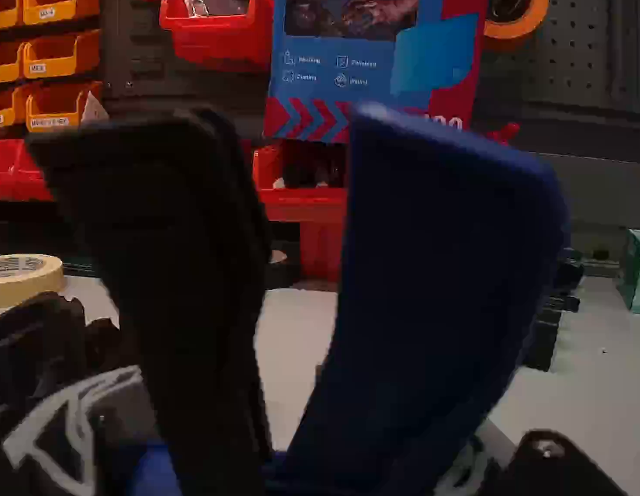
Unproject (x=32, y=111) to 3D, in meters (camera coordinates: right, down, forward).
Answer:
(-0.405, -0.198, 0.533)

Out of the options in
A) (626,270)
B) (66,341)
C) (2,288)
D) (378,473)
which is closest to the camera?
(378,473)

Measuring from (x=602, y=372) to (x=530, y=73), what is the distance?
388 millimetres

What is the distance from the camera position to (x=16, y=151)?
44.3 cm

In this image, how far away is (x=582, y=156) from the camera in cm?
52.3

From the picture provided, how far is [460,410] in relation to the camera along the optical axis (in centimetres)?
6.7

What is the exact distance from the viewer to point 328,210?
16.51 inches

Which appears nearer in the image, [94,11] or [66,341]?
[66,341]

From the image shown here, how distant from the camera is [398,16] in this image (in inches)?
13.70

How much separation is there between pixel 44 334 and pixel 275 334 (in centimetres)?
18.1

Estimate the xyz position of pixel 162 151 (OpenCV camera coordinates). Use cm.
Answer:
(-2.0, -1.2, 5.2)

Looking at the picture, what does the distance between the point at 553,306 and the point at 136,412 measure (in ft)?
1.206

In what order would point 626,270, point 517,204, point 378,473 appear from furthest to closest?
point 626,270 > point 378,473 > point 517,204

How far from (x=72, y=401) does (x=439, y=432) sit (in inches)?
2.85

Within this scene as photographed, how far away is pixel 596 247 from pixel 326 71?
0.552 metres

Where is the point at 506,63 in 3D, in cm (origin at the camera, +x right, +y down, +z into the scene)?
(24.0, -23.3, 53.5)

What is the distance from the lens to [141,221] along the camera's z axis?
55 mm

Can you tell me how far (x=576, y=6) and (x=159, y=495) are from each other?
0.668 m

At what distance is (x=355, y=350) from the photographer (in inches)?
2.64

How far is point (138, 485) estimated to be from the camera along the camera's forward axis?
0.083 meters

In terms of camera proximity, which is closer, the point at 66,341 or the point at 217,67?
the point at 66,341

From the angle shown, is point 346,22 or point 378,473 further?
point 346,22

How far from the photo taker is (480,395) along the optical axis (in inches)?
2.57
